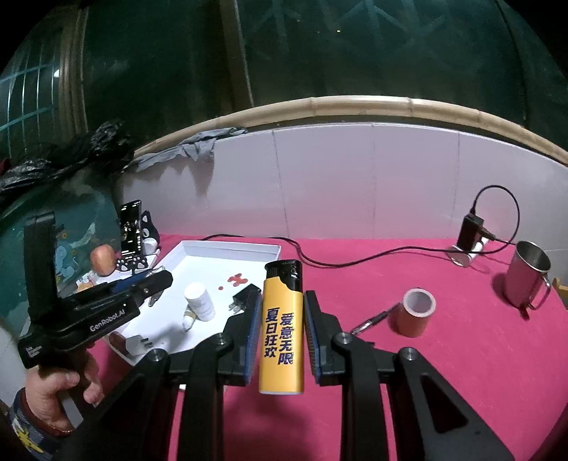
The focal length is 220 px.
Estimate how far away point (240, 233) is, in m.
0.546
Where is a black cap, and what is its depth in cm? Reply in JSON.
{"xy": [289, 271], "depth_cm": 12.6}
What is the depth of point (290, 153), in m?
0.414
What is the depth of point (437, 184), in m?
0.360
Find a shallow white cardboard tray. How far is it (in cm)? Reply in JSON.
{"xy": [231, 244], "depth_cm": 45.4}
